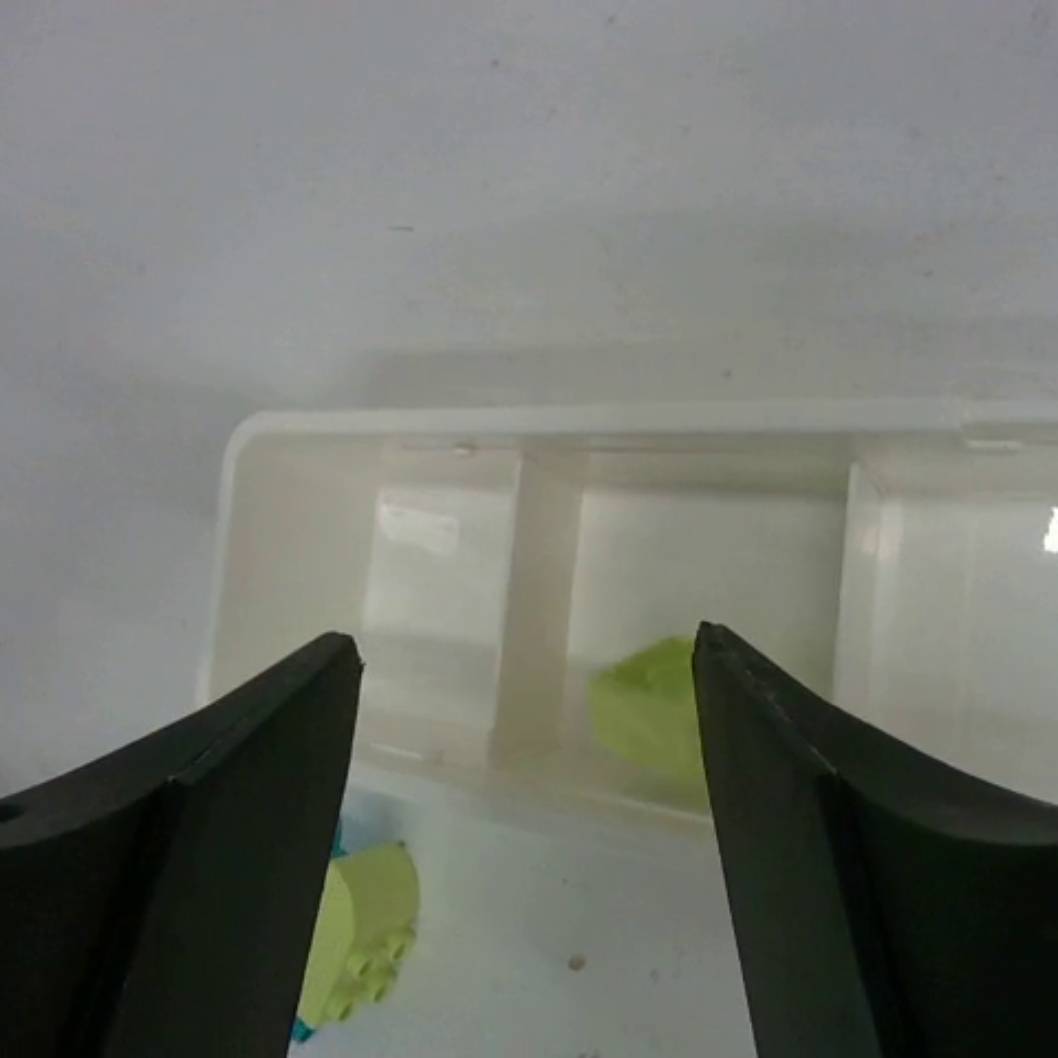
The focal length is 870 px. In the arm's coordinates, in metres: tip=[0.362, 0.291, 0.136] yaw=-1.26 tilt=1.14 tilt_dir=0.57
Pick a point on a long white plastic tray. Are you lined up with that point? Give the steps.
Long white plastic tray: at (1028, 596)
Spot straight below the gripper: (726, 669)
Offset right in the picture ≈ 0.076 m
Offset up in the picture ≈ 0.013 m
Picture right, in the arm's axes = (cos(yaw), sin(yaw)) = (cos(-1.26), sin(-1.26)) = (0.306, -0.952)
Picture up, in the arm's axes = (-sin(yaw), cos(yaw)) = (0.952, 0.306)
Move = offset right · picture right + offset up · picture up = 0.076 · (0.306, -0.952) + 0.013 · (0.952, 0.306) = (0.036, -0.068) m
Target = tip + move = (0.362, 0.291) + (0.036, -0.068) = (0.398, 0.223) m
Length of the move = √(0.036² + (-0.068)²) = 0.077 m
Lined up (within 0.02 m)? 0.077 ≥ 0.02, so no
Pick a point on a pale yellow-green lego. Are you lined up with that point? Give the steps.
Pale yellow-green lego: at (366, 915)
Spot straight below the gripper: (726, 669)
Offset right in the picture ≈ -0.108 m
Offset up in the picture ≈ -0.071 m
Picture right, in the arm's axes = (cos(yaw), sin(yaw)) = (cos(-1.26), sin(-1.26)) = (0.306, -0.952)
Picture up, in the arm's axes = (-sin(yaw), cos(yaw)) = (0.952, 0.306)
Move = offset right · picture right + offset up · picture up = -0.108 · (0.306, -0.952) + (-0.071) · (0.952, 0.306) = (-0.101, 0.081) m
Target = tip + move = (0.362, 0.291) + (-0.101, 0.081) = (0.261, 0.372) m
Length of the move = √((-0.101)² + 0.081²) = 0.129 m
Lined up (within 0.02 m)? 0.129 ≥ 0.02, so no
